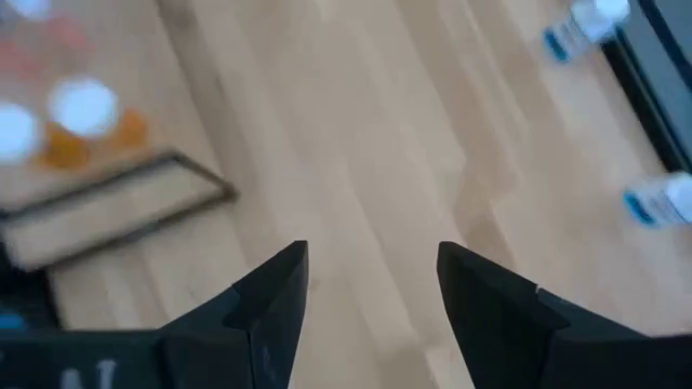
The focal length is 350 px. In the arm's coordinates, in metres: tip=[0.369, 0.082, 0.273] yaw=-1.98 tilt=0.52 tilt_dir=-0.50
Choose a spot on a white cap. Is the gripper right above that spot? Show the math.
White cap: at (82, 103)
Where the gripper would land: (344, 244)
Error right in the image ≈ -0.218 m
Error up in the image ≈ 0.114 m
Image right, in the arm's axes = (cos(yaw), sin(yaw)) = (cos(-1.98), sin(-1.98)) = (-0.398, -0.917)
Image up, in the arm's axes = (-sin(yaw), cos(yaw)) = (0.917, -0.398)
Move = error right × image right + error up × image up = -0.218 × (-0.398, -0.917) + 0.114 × (0.917, -0.398) = (0.191, 0.155) m
New position = tip + move = (0.369, 0.082) + (0.191, 0.155) = (0.560, 0.237) m
Distance to move = √(0.191² + 0.155²) = 0.246 m
Lined up (within 0.02 m)? 0.246 ≥ 0.02, so no
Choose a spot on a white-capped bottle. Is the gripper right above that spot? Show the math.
White-capped bottle: at (656, 198)
Where the gripper would land: (344, 244)
Error right in the image ≈ 0.358 m
Error up in the image ≈ 0.051 m
Image right, in the arm's axes = (cos(yaw), sin(yaw)) = (cos(-1.98), sin(-1.98)) = (-0.398, -0.917)
Image up, in the arm's axes = (-sin(yaw), cos(yaw)) = (0.917, -0.398)
Move = error right × image right + error up × image up = 0.358 × (-0.398, -0.917) + 0.051 × (0.917, -0.398) = (-0.096, -0.349) m
New position = tip + move = (0.369, 0.082) + (-0.096, -0.349) = (0.273, -0.267) m
Distance to move = √((-0.096)² + (-0.349)²) = 0.362 m
Lined up (within 0.02 m)? 0.362 ≥ 0.02, so no
